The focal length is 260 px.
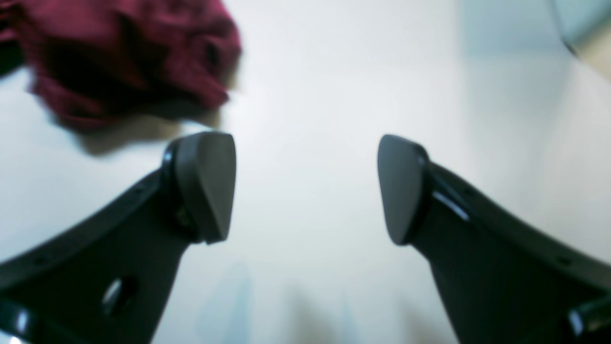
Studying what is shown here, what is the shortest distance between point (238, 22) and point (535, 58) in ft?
1.16

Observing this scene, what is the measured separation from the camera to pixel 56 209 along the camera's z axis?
188mm

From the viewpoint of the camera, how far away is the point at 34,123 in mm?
197

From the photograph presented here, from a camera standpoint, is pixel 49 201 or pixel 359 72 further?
pixel 359 72

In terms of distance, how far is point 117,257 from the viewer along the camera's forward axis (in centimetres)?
5.7

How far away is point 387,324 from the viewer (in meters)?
0.20

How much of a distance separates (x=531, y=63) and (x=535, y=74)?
16 millimetres

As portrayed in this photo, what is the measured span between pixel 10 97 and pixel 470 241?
311 mm

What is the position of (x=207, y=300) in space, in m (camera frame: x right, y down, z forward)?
(-0.070, 0.091, 0.185)

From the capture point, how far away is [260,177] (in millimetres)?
217

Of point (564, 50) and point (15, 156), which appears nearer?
point (15, 156)

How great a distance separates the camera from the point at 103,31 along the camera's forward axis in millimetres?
174

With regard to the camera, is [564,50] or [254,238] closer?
[254,238]

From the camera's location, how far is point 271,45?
250 millimetres

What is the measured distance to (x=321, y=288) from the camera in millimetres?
203

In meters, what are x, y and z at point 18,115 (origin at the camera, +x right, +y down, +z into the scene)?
(-0.221, -0.044, 0.197)

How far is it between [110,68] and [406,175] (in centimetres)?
21.5

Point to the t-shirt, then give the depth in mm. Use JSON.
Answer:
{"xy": [120, 57], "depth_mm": 184}
